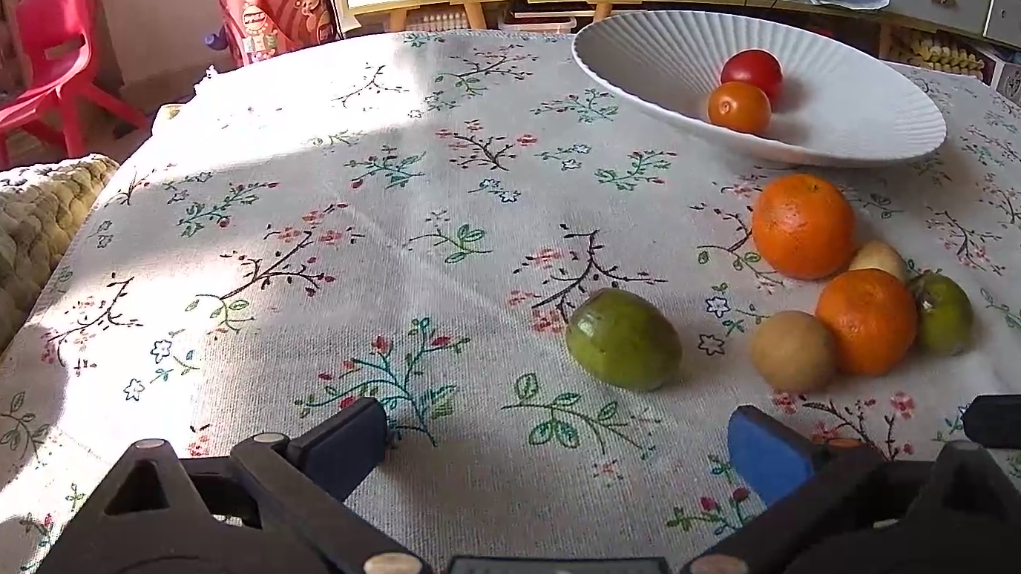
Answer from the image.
Of the two sideways gaps around the round orange fruit @ (739, 107), is the gap to the left border the smaller one?
Answer: no
If a divider were set up midway between the small orange @ (867, 321) and the green fruit @ (624, 340), which compartment would the small orange @ (867, 321) end up in, from the camera's view: right or left?
Answer: right
After exchanging the two side halves of this picture, would the right half contain the round orange fruit @ (739, 107)?
Answer: no
If both were the same real size, which would look smaller in the photo: the small orange @ (867, 321) or the red tomato @ (751, 73)?
Answer: the red tomato
To switch this shot from landscape to portrait, suppose you rotate it a quarter turn to the left, counterclockwise. Would the pale fruit @ (878, 259) then sit below or above the green fruit @ (624, 340)?
Answer: above
Should the photographer's focus distance for the red tomato @ (751, 73) be set nearer or farther compared with that for the small orange @ (867, 321)?
Answer: farther
